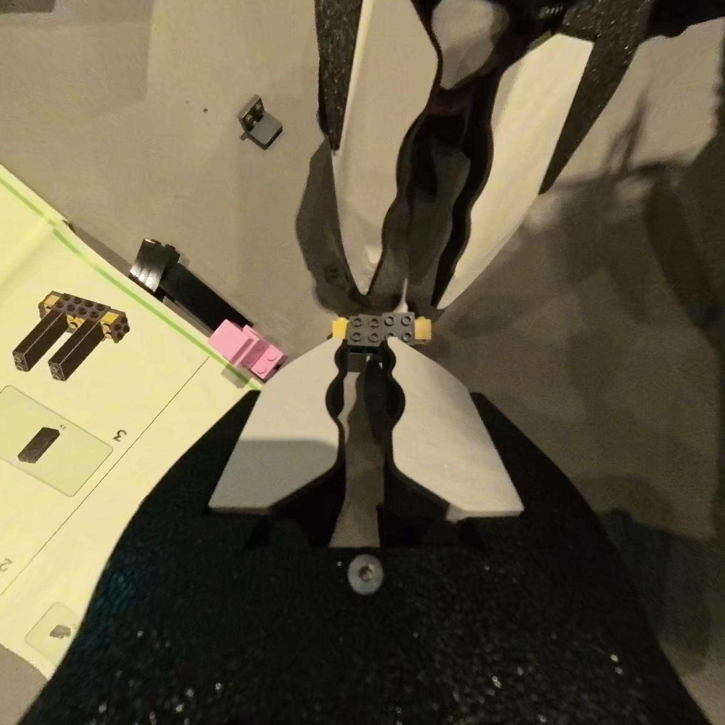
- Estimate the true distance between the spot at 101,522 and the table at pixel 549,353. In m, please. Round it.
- 0.25 meters
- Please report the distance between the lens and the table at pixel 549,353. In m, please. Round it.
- 0.17 meters
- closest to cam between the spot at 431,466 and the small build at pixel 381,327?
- the spot at 431,466
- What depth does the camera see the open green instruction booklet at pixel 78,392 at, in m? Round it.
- 0.15 meters
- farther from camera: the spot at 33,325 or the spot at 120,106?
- the spot at 120,106
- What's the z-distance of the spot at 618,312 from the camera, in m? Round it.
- 0.17 meters
